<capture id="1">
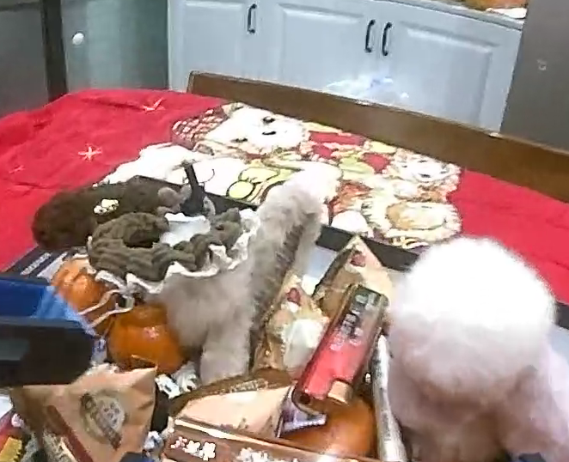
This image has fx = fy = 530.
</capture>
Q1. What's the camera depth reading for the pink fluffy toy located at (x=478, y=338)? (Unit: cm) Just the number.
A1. 14.8

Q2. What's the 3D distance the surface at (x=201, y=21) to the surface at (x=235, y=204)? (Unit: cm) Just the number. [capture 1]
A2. 174.8

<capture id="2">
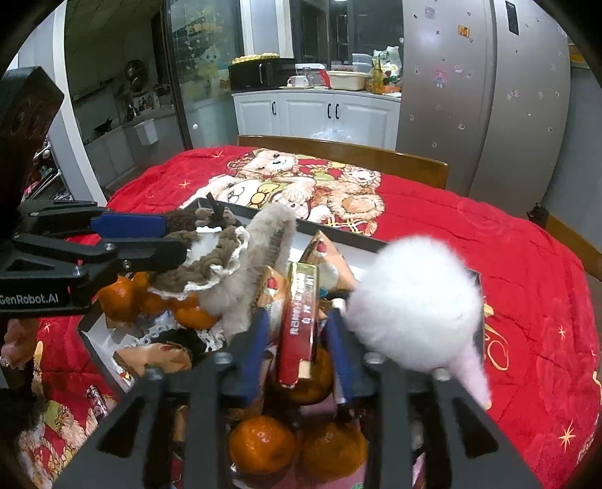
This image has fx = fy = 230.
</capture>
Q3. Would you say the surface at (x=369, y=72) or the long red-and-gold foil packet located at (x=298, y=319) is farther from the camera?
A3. surface at (x=369, y=72)

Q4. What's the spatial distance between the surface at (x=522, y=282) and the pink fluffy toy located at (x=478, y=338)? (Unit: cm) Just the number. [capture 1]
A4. 2.4

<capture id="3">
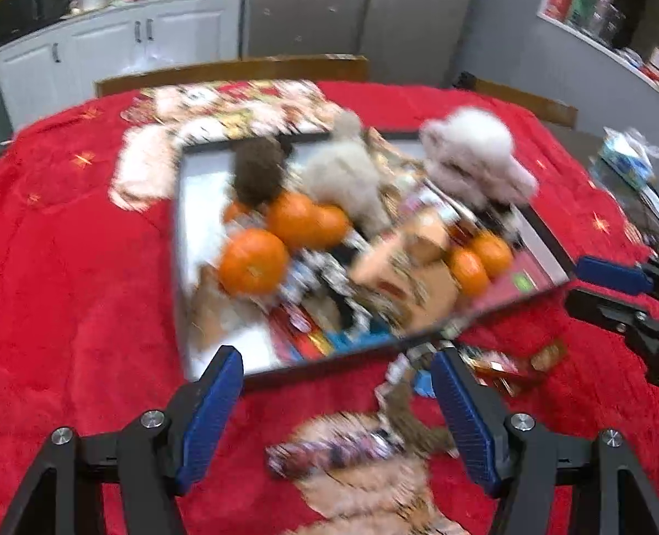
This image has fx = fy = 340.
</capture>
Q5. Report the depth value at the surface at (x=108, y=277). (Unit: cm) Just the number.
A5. 21.7

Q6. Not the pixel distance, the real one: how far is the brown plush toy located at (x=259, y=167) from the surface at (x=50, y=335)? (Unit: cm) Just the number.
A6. 19.2

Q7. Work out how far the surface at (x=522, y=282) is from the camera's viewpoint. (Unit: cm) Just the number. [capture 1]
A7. 15.2

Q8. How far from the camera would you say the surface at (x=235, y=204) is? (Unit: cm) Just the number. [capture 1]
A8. 33.1

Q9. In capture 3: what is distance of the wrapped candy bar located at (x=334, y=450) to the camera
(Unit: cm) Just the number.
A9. 16.9

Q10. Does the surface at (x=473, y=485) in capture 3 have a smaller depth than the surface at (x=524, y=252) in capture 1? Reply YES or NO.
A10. YES

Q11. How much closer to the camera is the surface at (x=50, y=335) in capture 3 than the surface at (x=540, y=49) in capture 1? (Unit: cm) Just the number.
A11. 87.0

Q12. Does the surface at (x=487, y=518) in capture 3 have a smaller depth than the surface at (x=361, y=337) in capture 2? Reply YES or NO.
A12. NO

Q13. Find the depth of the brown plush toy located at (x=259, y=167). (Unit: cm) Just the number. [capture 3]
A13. 18.4

